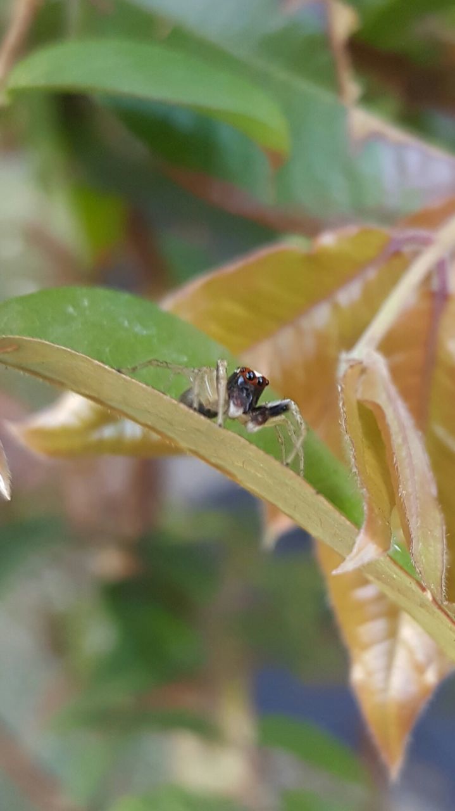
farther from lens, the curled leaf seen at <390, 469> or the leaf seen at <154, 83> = the leaf
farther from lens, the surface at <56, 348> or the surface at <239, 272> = the surface at <239, 272>
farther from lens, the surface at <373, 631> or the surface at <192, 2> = the surface at <192, 2>
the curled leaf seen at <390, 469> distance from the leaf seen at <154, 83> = 4.9 centimetres
